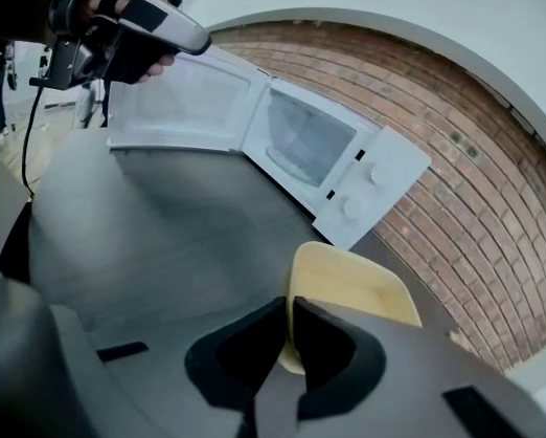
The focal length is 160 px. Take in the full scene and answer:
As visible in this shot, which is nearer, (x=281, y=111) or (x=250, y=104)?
(x=250, y=104)

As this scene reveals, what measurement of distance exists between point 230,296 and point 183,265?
2.64 inches

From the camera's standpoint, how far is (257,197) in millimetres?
345

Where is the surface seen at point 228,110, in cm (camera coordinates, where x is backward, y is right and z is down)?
(-35.7, -12.0, -27.7)

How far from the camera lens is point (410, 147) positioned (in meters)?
0.18

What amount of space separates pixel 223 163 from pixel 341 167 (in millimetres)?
288

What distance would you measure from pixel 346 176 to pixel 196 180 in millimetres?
298

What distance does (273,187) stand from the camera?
40.9 centimetres

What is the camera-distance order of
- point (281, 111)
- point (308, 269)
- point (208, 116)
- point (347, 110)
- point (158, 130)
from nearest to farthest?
1. point (308, 269)
2. point (347, 110)
3. point (158, 130)
4. point (208, 116)
5. point (281, 111)

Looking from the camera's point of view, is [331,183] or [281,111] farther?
[281,111]

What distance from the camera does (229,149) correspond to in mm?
441

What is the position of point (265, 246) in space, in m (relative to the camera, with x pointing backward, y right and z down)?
(-0.252, -0.013, 0.045)

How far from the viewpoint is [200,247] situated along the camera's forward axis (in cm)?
20.5

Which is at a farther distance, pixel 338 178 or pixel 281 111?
pixel 281 111

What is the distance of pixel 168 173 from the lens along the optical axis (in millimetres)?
281

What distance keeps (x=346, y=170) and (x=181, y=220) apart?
0.992 ft

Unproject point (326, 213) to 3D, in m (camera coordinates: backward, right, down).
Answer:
(-0.315, 0.112, -0.012)

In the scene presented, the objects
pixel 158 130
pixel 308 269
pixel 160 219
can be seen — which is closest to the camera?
pixel 308 269

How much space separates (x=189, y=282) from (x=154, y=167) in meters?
0.25

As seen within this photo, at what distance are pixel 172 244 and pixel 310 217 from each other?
28.8 centimetres

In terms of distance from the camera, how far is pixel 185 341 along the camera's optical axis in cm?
12.1

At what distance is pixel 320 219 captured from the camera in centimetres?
32.7

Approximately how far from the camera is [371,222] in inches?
9.58
